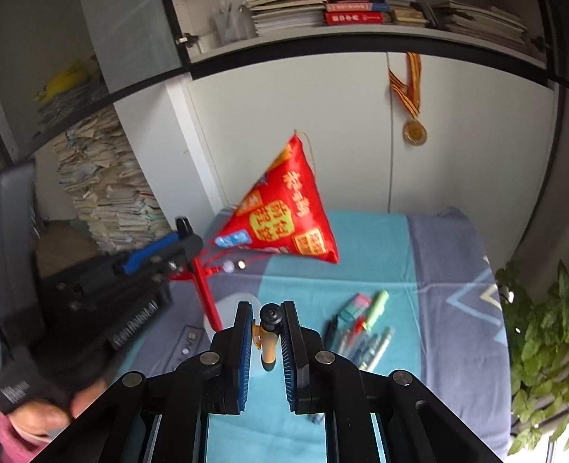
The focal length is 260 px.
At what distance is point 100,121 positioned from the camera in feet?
2.409

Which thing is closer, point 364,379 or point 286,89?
point 364,379

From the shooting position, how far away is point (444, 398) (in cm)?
21.7

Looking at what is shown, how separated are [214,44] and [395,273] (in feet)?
2.377

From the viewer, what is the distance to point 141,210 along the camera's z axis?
1.038 metres

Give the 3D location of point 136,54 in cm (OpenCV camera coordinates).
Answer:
(-32.8, -41.6, 40.8)

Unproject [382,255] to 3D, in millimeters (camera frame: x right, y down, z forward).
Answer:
(168, 39, 411)

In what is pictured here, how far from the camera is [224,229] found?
1.316 feet

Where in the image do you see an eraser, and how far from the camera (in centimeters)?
(351, 311), 33.5 centimeters

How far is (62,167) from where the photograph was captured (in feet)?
3.247

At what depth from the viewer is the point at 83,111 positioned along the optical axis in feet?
1.043

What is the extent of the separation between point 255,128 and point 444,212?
1.683 feet

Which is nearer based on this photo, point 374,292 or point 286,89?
point 374,292

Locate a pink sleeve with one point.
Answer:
(15, 436)

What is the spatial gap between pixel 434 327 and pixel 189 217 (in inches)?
31.40

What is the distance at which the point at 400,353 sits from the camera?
0.920 ft

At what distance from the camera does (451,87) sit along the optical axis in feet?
1.414

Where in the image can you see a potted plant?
(557, 357)

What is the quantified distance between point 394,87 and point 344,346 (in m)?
0.534

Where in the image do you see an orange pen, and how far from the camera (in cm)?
[268,341], 11.0 cm

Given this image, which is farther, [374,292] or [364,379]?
[374,292]
